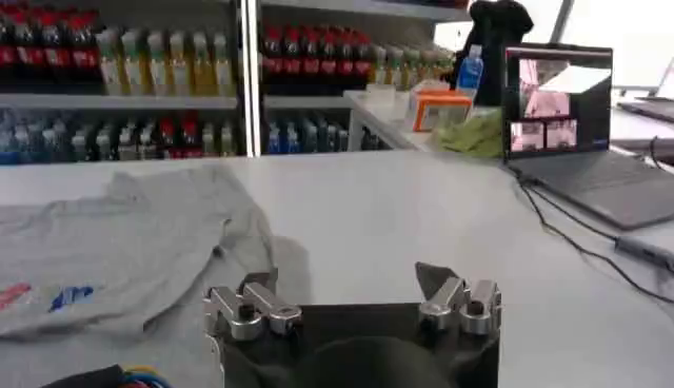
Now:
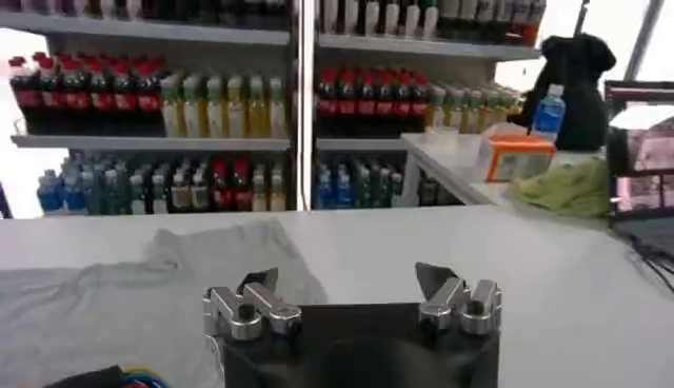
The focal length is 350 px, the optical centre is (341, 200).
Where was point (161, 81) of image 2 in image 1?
[97, 36]
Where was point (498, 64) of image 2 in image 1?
[437, 26]
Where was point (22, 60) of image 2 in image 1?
out of view
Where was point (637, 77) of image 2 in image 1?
[561, 41]
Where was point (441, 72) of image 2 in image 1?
[382, 32]
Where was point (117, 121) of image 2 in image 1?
[52, 79]
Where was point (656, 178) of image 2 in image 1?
[541, 124]
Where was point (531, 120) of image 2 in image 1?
[456, 78]
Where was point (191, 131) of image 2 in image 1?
[134, 89]
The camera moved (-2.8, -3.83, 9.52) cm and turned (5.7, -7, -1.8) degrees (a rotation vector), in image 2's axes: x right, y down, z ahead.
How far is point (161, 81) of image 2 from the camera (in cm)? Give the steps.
Match in image 1: (97, 36)
Lens distortion: small
Corrected for the turn = (97, 36) rotated by (-5.7, 7, 1.8) degrees = (168, 80)
Parallax in x = 168 - 161 = 7 px, too small to triangulate
Depth ~ 116.0 cm
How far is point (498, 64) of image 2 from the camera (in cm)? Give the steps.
Match in image 1: (437, 26)
Lens distortion: small
Corrected for the turn = (437, 26) rotated by (-5.7, 7, 1.8) degrees = (484, 65)
Parallax in x = 484 - 498 = -14 px
Pixels from centre = 484 - 341 = 143 px
Depth = (focal length * move right - pixels from centre * move ahead) / parallax = (350 * (-2.8) - 143 * 9.52) / (-14) = (-980 - 1361.36) / (-14) = -2341.36 / (-14) = 167.2 cm
